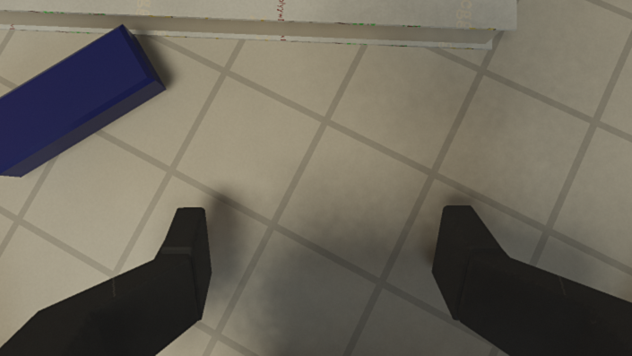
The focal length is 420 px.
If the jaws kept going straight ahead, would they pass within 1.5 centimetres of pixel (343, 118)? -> no
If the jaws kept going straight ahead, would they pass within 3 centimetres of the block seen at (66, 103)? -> no
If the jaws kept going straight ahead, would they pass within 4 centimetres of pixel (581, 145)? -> no
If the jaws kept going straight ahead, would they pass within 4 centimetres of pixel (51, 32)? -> no
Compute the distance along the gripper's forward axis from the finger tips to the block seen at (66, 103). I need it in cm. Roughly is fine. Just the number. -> 2
